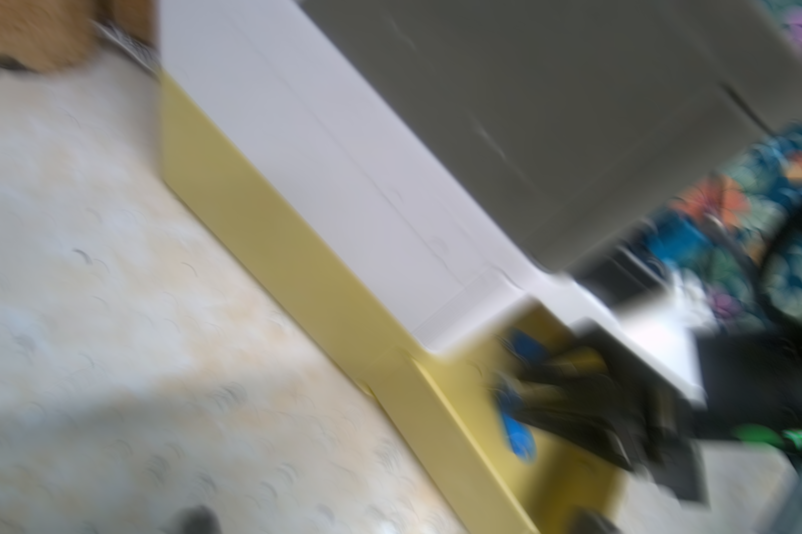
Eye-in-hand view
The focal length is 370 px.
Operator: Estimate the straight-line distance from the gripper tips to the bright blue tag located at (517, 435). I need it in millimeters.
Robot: 198 millimeters
